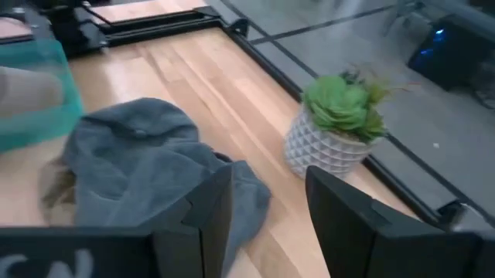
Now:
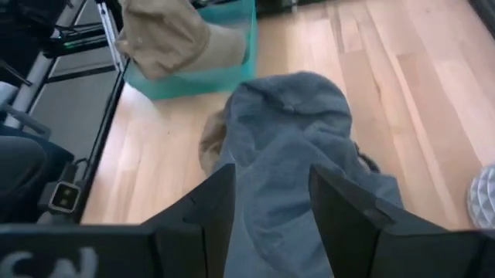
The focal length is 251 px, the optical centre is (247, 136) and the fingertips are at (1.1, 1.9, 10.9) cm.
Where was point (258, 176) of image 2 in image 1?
[141, 196]
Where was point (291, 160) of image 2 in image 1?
[166, 171]
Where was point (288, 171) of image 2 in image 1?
[166, 183]
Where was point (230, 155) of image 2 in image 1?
[93, 196]
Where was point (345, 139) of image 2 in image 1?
[200, 143]
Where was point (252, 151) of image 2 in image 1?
[122, 179]
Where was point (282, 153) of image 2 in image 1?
[155, 168]
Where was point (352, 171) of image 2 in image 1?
[214, 166]
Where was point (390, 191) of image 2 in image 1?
[245, 170]
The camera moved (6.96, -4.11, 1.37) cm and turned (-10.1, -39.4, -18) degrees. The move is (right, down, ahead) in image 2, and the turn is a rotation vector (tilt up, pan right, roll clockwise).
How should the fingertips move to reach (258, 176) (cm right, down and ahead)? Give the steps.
In image 1: (141, 196)
Lens distortion: small
With the camera's turn undone = (141, 196) rotated by (10.1, 39.4, 18) degrees = (314, 142)
Disparity in x = 314 - 258 = 56 px
Pixels from centre = 314 - 247 = 67 px
Depth = (focal length · move right - pixels from centre · move ahead) / disparity = (251 · 6.96 - 67 · 1.37) / 56 = (1746.96 - 91.79) / 56 = 1655.17 / 56 = 29.6 cm
Right of the camera = (x - centre x) · depth / focal length = (258 - 247) · 29.6 / 251 = 1.3 cm
Down from the camera = (y - centre y) · depth / focal length = (176 - 136) · 29.6 / 251 = 4.7 cm
Offset = (right, down, depth) - fingertips = (1.3, 4.7, 29.6) - (1.1, 1.9, 10.9) = (0.2, 2.8, 18.7) cm
Would the fingertips close on that exact spot? no
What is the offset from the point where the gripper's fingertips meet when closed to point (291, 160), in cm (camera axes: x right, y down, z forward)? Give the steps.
In image 1: (166, 171)
Lens distortion: small
With the camera's turn undone = (166, 171) rotated by (10.1, 39.4, 18) degrees = (344, 127)
Disparity in x = 344 - 291 = 53 px
Pixels from centre = 344 - 247 = 97 px
Depth = (focal length · move right - pixels from centre · move ahead) / disparity = (251 · 6.96 - 97 · 1.37) / 53 = (1746.96 - 132.89) / 53 = 1614.07 / 53 = 30.5 cm
Right of the camera = (x - centre x) · depth / focal length = (291 - 247) · 30.5 / 251 = 5.3 cm
Down from the camera = (y - centre y) · depth / focal length = (160 - 136) · 30.5 / 251 = 2.9 cm
Offset = (right, down, depth) - fingertips = (5.3, 2.9, 30.5) - (1.1, 1.9, 10.9) = (4.2, 1.0, 19.6) cm
Would the fingertips close on that exact spot? no
